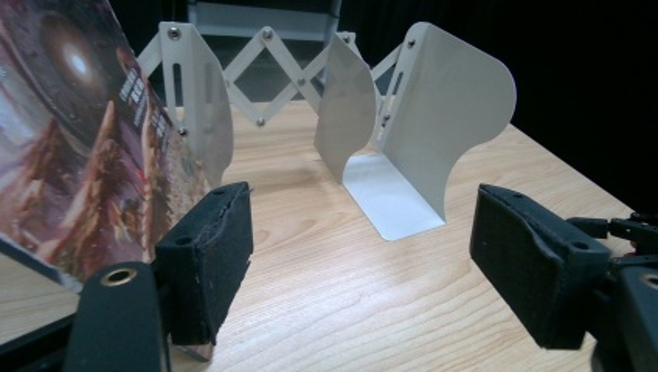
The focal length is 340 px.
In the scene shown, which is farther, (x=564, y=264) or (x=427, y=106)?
(x=427, y=106)

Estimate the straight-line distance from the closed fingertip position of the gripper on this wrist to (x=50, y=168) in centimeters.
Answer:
13.0

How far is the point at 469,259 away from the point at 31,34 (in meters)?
0.369

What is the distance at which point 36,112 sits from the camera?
143mm

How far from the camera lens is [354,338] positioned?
260 mm

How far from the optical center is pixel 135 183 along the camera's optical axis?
0.205 m

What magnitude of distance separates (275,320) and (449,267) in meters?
0.178

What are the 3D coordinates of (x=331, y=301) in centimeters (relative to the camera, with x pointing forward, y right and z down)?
(28.0, 0.2, 9.6)

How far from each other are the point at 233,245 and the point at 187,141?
0.870ft

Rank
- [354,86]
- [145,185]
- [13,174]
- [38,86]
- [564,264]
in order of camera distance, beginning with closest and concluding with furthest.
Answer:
[564,264], [13,174], [38,86], [145,185], [354,86]

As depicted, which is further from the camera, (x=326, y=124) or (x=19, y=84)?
(x=326, y=124)

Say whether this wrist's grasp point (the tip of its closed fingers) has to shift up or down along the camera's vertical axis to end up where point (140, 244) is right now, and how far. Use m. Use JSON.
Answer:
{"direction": "down", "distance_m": 0.025}

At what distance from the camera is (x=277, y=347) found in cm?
24.4

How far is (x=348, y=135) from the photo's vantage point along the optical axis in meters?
0.328

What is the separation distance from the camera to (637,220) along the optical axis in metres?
0.373

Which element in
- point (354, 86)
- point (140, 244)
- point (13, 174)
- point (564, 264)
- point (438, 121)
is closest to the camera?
point (564, 264)

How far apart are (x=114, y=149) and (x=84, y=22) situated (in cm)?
8.0

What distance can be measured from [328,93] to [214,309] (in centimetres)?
30.4

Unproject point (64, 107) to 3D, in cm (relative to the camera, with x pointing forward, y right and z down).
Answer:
(16.1, -12.8, -3.8)

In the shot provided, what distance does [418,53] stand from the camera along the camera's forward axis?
368 mm

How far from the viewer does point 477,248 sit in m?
0.099

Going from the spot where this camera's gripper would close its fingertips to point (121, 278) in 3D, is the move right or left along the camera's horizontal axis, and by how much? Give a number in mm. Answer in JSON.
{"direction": "left", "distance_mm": 51}

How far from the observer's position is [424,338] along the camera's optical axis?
0.271m

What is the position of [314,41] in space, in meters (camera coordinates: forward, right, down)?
(2.095, -0.095, -0.909)

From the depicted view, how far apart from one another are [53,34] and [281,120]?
31.0 cm

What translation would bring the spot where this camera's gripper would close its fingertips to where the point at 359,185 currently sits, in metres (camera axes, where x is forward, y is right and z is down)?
(0.285, 0.026, -0.009)
